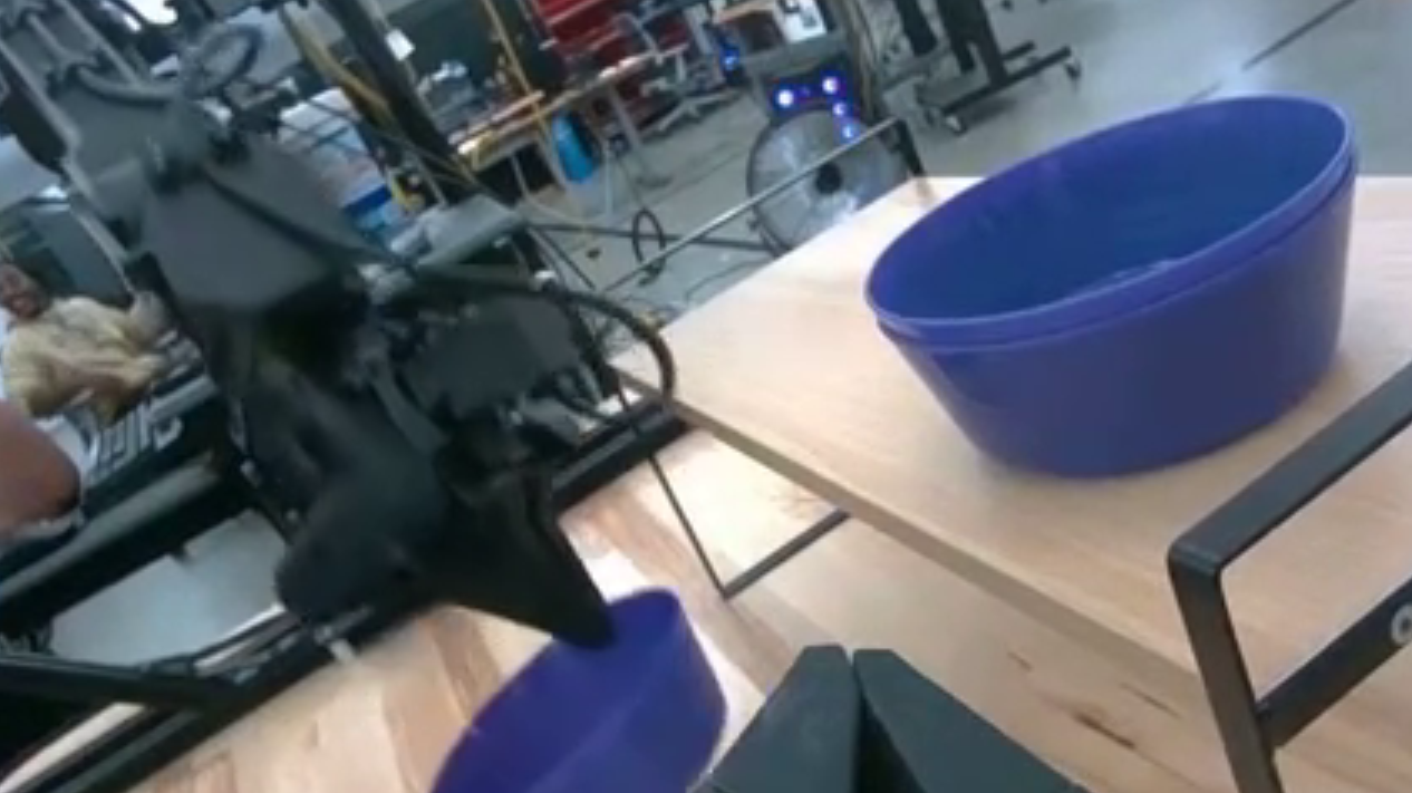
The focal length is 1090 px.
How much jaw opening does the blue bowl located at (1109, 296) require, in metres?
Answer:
around 0.098 m
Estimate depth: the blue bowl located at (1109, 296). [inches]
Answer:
around 8.8 in
